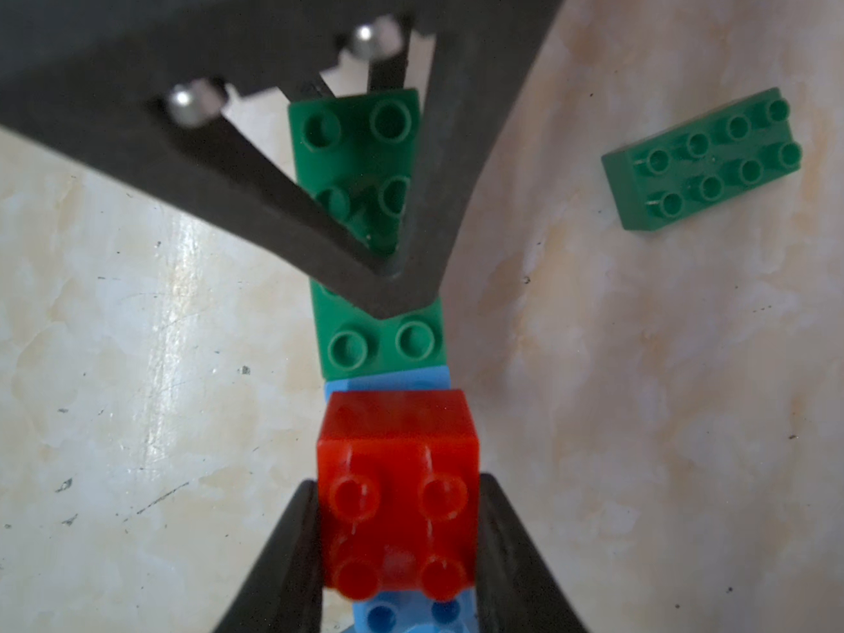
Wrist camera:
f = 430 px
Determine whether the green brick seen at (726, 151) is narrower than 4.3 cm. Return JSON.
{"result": true}

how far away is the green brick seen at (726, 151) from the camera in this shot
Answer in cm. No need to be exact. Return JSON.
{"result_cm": 17}

